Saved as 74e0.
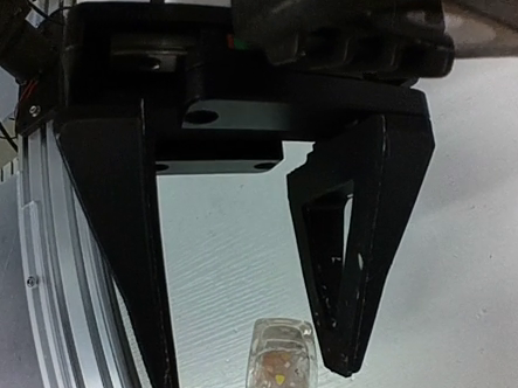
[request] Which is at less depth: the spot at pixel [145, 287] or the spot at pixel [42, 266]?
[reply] The spot at pixel [145, 287]
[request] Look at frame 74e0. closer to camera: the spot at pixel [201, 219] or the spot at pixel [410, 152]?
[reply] The spot at pixel [410, 152]
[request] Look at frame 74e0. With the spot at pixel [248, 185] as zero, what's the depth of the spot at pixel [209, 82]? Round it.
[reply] -23 cm
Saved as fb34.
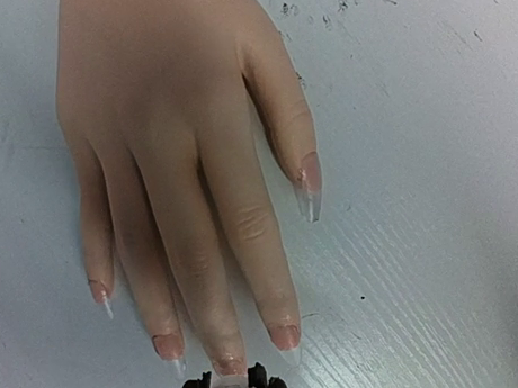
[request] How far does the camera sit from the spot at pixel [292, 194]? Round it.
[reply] 15 cm
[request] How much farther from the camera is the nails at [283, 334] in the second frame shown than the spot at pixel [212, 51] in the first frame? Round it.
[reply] 3 cm
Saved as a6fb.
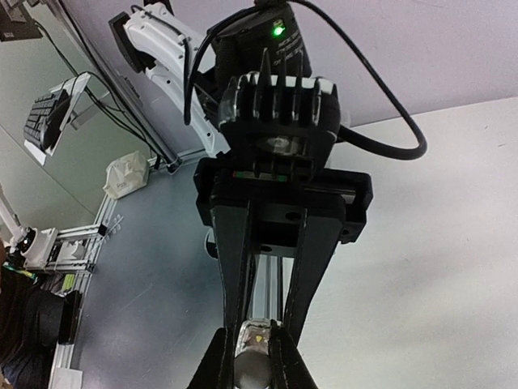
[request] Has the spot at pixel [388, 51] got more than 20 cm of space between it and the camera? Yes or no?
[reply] Yes
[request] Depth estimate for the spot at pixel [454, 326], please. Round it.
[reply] 30 cm
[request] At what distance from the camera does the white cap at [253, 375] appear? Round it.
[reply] 9 cm
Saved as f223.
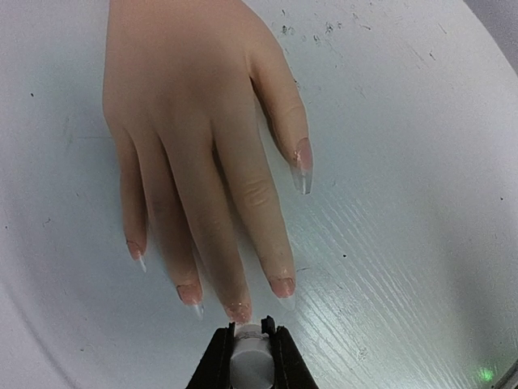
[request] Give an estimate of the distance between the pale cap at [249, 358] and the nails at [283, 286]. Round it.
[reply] 4 cm
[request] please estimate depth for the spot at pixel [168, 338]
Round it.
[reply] 13 cm
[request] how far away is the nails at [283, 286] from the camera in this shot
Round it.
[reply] 11 cm
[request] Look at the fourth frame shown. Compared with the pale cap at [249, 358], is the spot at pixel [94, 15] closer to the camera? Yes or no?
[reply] No
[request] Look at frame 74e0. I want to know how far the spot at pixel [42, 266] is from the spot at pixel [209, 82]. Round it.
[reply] 33 cm
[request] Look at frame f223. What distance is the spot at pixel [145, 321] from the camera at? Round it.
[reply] 13 cm
